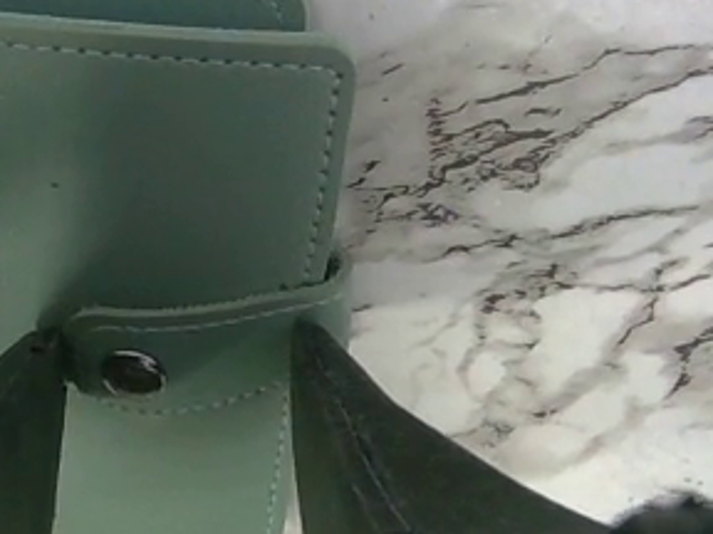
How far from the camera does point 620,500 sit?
0.613 ft

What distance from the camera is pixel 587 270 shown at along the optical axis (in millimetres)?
156

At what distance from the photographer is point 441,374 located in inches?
6.62

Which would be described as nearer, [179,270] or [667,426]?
[179,270]

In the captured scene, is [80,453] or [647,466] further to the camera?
[647,466]

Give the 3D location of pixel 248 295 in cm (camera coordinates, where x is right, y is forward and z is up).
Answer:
(-1.6, 14.1, -0.4)

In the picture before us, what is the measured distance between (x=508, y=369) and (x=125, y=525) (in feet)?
0.235

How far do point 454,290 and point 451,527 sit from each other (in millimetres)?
83

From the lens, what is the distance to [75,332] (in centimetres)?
14.0

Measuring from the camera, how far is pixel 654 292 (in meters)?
0.159

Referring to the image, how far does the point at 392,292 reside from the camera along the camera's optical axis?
0.158 meters

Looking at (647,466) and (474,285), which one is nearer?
(474,285)

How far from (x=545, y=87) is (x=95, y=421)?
0.086m

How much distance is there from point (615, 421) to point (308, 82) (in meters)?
0.089

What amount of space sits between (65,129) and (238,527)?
0.081 m

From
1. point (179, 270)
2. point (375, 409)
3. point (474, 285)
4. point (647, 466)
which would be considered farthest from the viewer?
point (647, 466)

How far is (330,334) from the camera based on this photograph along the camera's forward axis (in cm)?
14.5

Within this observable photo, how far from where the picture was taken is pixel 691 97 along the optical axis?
13.9 centimetres

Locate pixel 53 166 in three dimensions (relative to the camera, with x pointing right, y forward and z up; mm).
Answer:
(-41, 126, 13)

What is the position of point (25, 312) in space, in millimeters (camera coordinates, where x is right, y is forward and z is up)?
(-49, 141, -7)

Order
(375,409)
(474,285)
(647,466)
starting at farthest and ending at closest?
(647,466) > (474,285) > (375,409)

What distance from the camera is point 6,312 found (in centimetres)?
14.0
